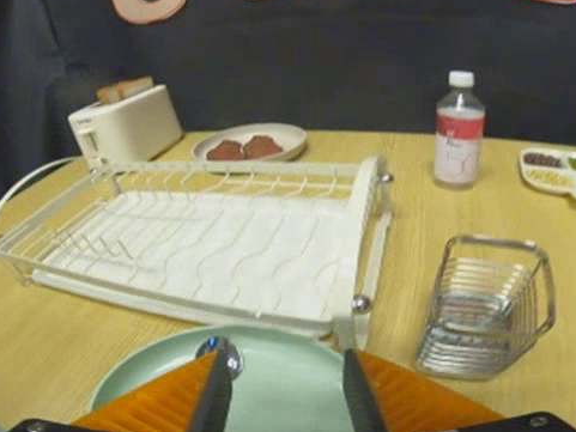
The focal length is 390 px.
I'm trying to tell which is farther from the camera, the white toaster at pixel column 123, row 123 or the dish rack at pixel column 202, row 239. the white toaster
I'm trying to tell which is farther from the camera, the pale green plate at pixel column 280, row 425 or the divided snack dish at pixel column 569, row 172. the divided snack dish
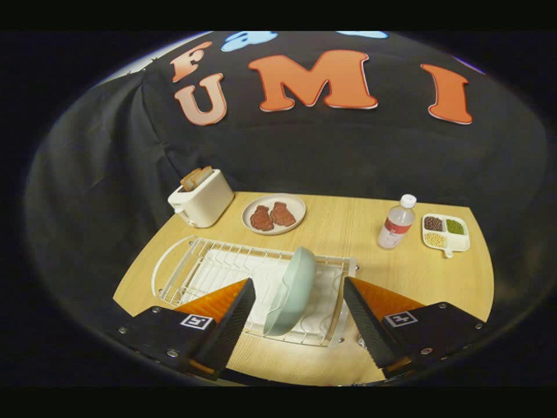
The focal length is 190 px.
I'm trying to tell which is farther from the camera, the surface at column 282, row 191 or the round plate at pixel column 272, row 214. the surface at column 282, row 191
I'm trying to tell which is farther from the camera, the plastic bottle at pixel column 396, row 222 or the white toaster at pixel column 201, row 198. the white toaster
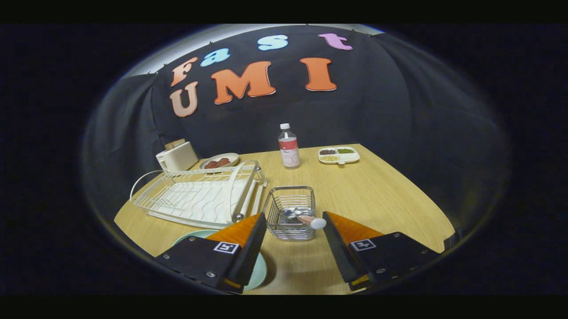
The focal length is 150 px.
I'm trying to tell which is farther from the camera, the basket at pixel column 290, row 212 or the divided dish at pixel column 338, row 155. the divided dish
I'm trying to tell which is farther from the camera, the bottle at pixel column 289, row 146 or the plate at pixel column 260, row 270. the bottle
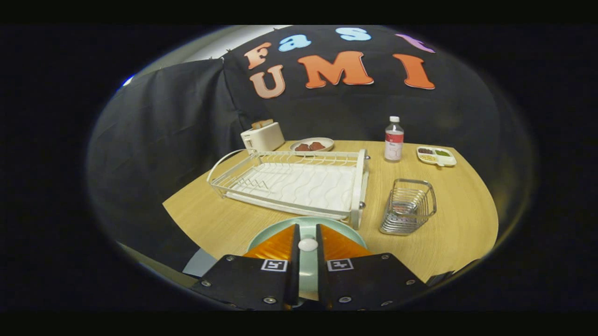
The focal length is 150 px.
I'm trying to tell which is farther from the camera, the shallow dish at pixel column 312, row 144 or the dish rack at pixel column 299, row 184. the shallow dish
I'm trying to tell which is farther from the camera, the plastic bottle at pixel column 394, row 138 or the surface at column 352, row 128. the surface at column 352, row 128
